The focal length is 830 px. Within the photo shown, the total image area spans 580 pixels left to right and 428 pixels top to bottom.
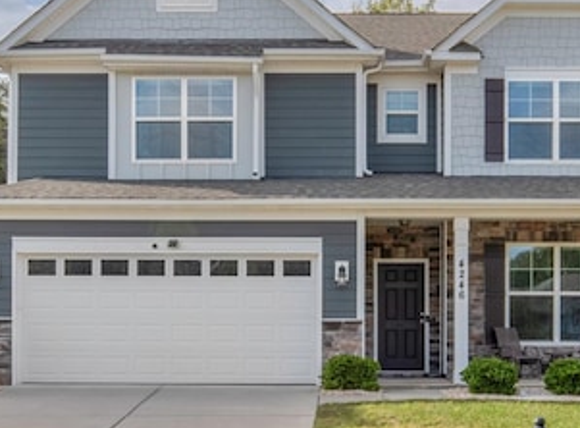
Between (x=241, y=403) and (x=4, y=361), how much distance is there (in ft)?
13.4

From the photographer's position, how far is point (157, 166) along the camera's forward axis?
45.8ft

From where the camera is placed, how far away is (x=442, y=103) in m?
14.7

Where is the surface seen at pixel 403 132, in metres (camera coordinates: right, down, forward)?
(2.02, -1.45, 14.84)

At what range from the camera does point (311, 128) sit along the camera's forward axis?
559 inches

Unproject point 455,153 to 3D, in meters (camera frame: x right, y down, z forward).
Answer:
(2.84, -1.04, 14.29)

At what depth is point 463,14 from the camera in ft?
56.3

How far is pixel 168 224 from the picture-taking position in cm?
1289

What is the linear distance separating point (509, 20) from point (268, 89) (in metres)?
4.30

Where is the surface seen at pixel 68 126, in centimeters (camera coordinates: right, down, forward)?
(-377, -149, 1425)

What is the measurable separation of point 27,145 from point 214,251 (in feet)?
13.0

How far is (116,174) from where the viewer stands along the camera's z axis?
13957 mm

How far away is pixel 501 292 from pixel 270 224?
4.09 meters

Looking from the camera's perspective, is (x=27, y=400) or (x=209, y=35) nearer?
(x=27, y=400)

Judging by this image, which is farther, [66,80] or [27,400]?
[66,80]

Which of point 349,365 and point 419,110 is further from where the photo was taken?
point 419,110

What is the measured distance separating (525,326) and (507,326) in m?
0.34

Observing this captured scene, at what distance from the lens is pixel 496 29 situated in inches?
564

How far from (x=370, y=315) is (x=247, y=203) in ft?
10.9

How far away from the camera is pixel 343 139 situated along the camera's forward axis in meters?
14.1

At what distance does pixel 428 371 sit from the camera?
14.2 m
